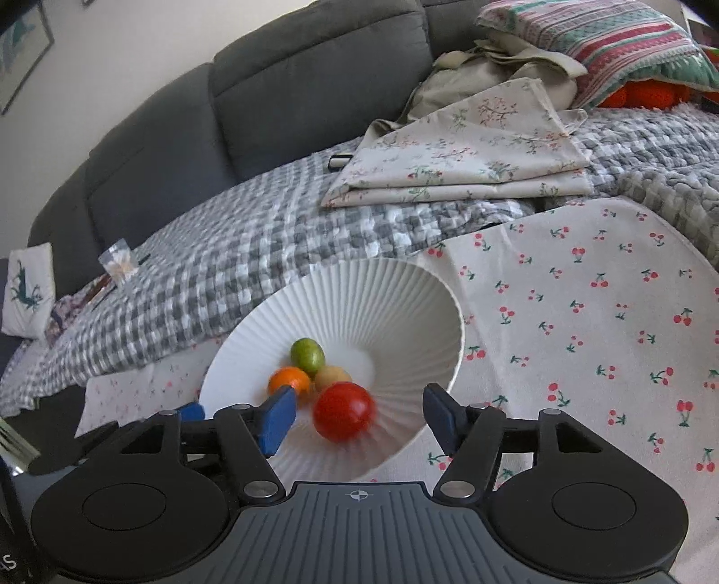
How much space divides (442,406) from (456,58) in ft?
2.28

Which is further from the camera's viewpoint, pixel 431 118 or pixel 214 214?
pixel 214 214

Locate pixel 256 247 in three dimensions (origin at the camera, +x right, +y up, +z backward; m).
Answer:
(-0.128, 0.077, -0.393)

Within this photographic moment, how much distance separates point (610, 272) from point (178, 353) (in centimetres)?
48.2

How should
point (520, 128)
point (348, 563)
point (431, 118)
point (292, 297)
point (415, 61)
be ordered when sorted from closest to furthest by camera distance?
point (348, 563) < point (292, 297) < point (520, 128) < point (431, 118) < point (415, 61)

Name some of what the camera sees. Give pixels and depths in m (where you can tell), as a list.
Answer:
- red tomato (344, 411): 0.198 m
- small tan fruit (331, 378)
- white ribbed bowl (405, 288): 0.268 m

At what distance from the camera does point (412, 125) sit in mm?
457

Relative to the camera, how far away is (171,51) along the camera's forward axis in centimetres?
74.0

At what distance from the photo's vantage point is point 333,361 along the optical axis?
28.0cm

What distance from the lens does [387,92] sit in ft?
2.09

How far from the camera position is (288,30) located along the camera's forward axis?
61.5 cm

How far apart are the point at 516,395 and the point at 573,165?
0.828ft

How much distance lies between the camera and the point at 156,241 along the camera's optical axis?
0.73m

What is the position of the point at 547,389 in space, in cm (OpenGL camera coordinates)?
(11.9, -5.1, -18.8)

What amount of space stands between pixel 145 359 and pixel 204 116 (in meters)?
0.70

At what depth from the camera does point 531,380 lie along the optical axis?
0.20m

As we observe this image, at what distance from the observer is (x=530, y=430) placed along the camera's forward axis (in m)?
0.08

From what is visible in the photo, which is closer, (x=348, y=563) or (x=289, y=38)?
(x=348, y=563)
